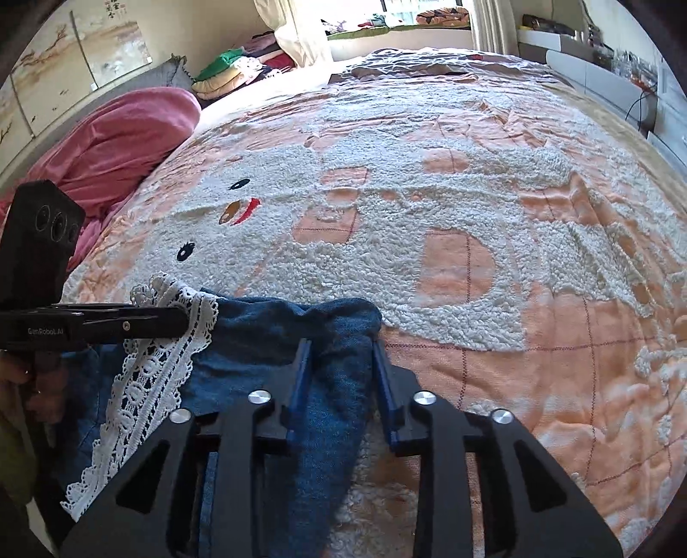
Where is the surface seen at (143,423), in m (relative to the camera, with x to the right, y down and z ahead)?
(-0.104, 0.074, 0.094)

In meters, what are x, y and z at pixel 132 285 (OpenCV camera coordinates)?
(-0.239, 0.003, 0.233)

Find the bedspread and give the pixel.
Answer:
(472, 193)

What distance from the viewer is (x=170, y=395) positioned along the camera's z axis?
105 millimetres

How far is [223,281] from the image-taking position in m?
0.18

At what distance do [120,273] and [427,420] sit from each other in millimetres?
382

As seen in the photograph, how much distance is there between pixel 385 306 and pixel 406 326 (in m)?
0.02

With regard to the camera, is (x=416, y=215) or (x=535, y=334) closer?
(x=535, y=334)

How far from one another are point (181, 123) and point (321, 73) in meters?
0.61

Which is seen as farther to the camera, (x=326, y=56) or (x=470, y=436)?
(x=326, y=56)

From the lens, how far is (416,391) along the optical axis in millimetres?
80

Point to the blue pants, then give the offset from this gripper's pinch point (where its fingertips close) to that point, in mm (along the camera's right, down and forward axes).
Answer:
(266, 326), offset (-35, -16, -14)

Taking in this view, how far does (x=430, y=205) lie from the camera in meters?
0.18

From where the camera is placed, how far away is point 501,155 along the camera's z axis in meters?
0.19

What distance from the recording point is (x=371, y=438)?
0.10 meters

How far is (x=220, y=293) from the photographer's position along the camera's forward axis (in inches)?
6.88

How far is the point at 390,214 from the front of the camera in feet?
0.60

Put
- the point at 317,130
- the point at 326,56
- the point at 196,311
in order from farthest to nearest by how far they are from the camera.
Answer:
1. the point at 326,56
2. the point at 317,130
3. the point at 196,311

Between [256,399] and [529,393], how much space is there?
4.45 inches
